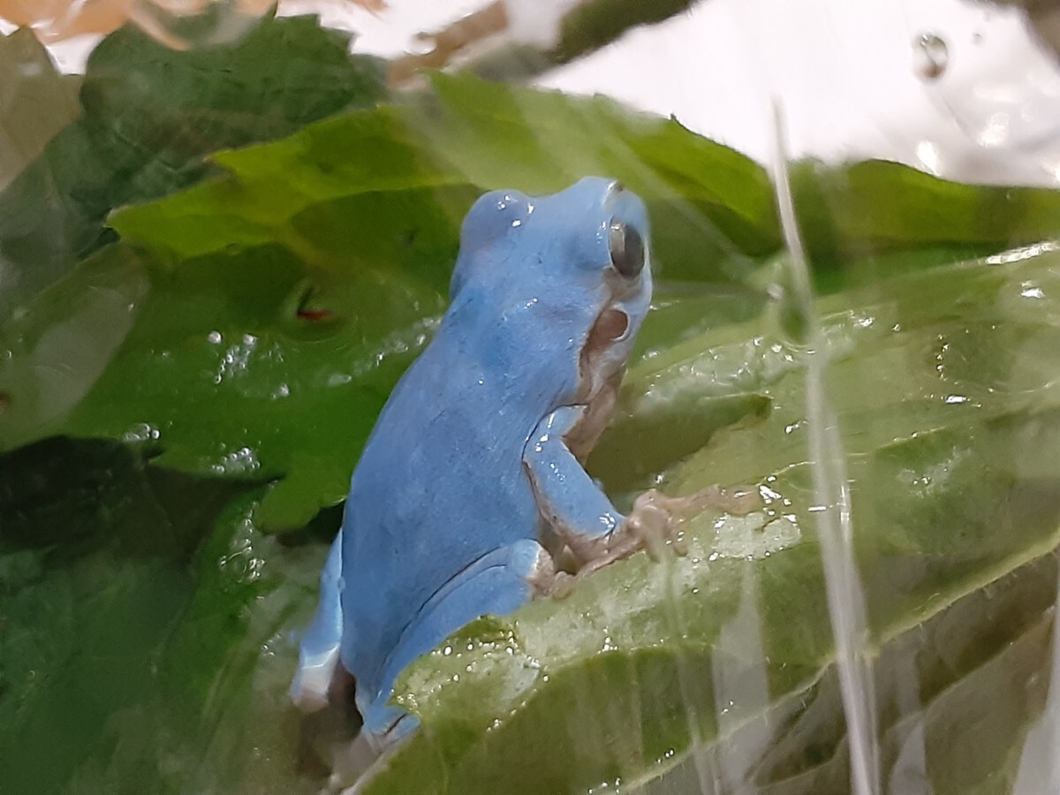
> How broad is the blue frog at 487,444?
1.6 centimetres
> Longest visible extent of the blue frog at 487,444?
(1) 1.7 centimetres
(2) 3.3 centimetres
2
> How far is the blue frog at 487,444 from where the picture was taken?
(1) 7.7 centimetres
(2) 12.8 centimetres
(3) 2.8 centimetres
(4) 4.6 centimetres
1
